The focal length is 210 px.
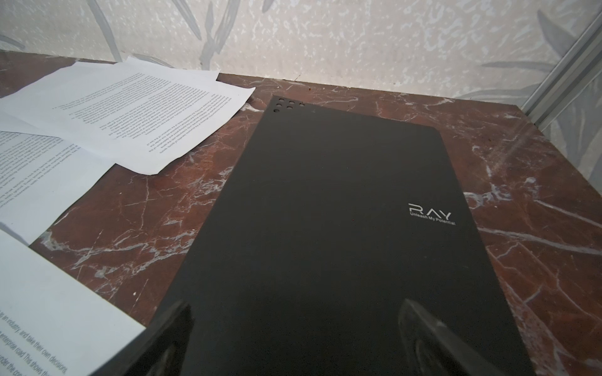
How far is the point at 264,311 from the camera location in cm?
14.0

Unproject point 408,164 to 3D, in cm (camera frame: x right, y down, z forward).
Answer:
(13.4, -2.8, 24.7)

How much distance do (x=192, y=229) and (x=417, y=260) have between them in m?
0.193

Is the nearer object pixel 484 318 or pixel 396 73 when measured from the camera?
pixel 484 318

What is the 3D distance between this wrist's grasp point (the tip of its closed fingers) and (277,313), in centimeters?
5.4

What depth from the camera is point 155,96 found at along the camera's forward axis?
34.0cm

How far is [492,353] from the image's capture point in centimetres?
13.8

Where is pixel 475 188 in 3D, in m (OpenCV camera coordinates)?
(0.199, -0.001, 0.231)

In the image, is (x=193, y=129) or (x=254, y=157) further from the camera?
(x=193, y=129)

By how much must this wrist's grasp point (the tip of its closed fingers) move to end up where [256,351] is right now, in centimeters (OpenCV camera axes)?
(-2.1, 4.0, 3.3)

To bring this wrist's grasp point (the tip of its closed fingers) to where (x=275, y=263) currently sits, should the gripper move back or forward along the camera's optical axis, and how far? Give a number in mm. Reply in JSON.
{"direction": "forward", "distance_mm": 65}

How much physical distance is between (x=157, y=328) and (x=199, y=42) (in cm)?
47.4

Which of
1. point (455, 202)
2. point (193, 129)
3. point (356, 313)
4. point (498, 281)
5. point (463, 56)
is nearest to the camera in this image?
point (356, 313)

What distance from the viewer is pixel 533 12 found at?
29.3cm

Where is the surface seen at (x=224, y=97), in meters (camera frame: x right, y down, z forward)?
(-0.110, -0.138, 0.340)

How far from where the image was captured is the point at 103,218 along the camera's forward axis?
196mm

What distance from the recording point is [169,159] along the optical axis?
24.5 cm

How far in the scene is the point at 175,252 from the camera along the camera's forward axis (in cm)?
17.8

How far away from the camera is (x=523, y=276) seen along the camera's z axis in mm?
172

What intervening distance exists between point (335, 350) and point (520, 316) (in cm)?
14.1

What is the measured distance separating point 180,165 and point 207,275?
14.3 cm

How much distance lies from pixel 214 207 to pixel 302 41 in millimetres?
332

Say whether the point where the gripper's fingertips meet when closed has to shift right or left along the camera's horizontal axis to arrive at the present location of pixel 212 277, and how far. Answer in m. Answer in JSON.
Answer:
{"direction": "left", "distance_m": 0.056}

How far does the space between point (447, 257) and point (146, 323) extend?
0.759 ft

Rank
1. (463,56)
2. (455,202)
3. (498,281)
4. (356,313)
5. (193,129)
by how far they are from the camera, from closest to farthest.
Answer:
(356,313), (498,281), (455,202), (193,129), (463,56)

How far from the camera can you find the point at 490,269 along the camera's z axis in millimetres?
172

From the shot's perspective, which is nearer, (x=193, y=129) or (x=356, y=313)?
(x=356, y=313)
